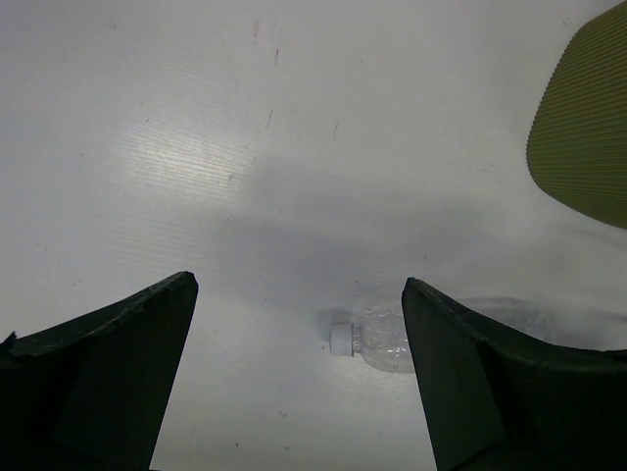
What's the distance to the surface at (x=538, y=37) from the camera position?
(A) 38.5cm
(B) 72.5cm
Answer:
A
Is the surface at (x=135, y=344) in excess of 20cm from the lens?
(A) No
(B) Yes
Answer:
A
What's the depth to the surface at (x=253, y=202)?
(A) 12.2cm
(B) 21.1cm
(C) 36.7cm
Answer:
C
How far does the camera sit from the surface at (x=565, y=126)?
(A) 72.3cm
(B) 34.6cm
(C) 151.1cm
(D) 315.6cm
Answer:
B
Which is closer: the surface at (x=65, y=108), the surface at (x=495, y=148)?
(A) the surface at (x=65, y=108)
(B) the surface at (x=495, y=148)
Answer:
A
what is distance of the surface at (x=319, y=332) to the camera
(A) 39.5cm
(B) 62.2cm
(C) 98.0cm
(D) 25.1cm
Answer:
A
